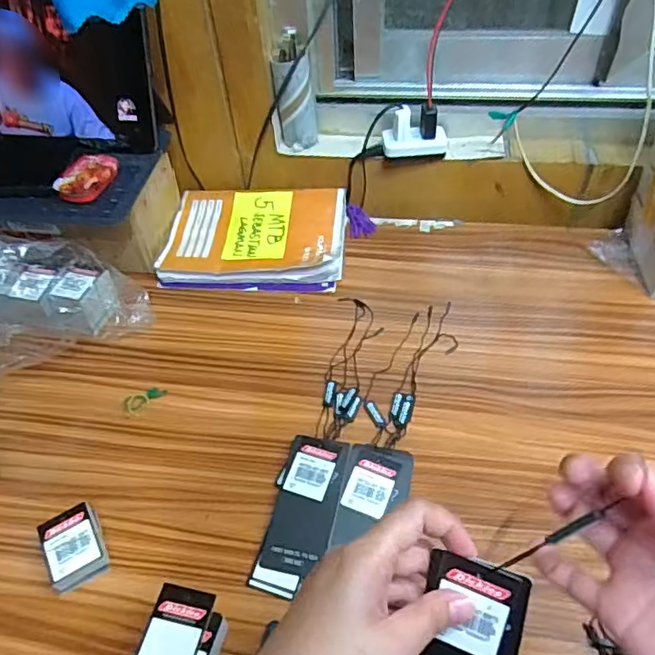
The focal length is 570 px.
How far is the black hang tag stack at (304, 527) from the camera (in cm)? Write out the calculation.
Edge pixels: (322, 439), (278, 597)
Actual size ≈ 13.0 cm
Size in pixels = √((322 − 278)² + (597 − 439)²) = 164 px
Distance = focal length × actual size ÷ size in pixels = 570 × 13.0 ÷ 164 = 45.2 cm
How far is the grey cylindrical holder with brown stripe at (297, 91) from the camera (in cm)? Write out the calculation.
Edge pixels: (287, 26), (301, 151)
Actual size ≈ 14.2 cm
Size in pixels = √((301 − 287)² + (151 − 26)²) = 126 px
Distance = focal length × actual size ÷ size in pixels = 570 × 14.2 ÷ 126 = 64.2 cm
